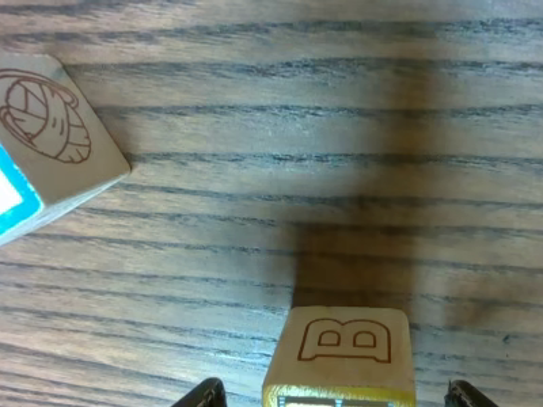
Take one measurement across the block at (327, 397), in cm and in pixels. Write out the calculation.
Real span ~ 2.8 cm
Edge pixels: (262, 397), (414, 397)
Span in pixels = 414 - 262 = 152 px
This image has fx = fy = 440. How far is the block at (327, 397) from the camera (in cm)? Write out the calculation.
Distance = focal length * real span / span in pixels = 440 * 2.8 / 152 = 8.1 cm
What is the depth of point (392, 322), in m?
0.099
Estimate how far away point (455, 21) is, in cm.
8.6
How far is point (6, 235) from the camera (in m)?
0.080
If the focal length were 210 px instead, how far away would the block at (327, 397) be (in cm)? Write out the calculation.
Distance = focal length * real span / span in pixels = 210 * 2.8 / 152 = 3.9 cm
